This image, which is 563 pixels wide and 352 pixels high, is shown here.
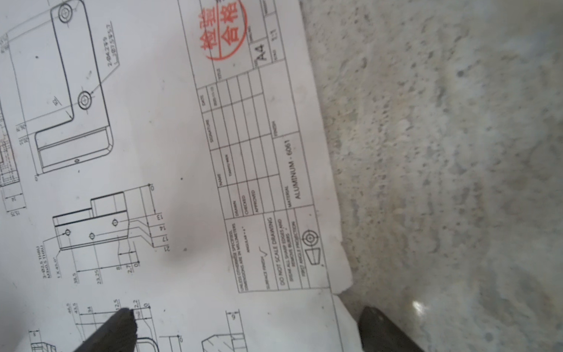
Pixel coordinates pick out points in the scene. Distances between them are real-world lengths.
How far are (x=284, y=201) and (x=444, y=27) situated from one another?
0.08 m

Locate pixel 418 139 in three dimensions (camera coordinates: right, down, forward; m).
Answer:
(0.048, -0.012, 0.098)

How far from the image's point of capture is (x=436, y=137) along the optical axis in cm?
9.7

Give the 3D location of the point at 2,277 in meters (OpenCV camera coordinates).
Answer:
(-0.167, 0.056, 0.126)

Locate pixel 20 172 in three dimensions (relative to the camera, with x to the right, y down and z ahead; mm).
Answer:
(-146, -2, 120)

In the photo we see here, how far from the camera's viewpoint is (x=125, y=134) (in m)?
0.11

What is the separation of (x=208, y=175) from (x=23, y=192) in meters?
0.11

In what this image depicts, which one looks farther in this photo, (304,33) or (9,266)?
(9,266)

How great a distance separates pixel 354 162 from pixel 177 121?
0.254ft

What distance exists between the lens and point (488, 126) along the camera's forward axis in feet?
0.31

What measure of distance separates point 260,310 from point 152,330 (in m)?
0.06

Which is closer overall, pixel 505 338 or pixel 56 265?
pixel 505 338

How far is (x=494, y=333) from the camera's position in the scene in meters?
0.10

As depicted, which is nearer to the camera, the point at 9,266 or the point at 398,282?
the point at 398,282

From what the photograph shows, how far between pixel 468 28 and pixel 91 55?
15.7cm

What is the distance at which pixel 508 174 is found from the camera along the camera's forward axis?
9.6cm

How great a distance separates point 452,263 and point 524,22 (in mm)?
78

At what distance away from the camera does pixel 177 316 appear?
0.376ft

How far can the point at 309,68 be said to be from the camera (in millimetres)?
101

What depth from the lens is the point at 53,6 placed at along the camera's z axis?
112mm

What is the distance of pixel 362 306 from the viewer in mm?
104
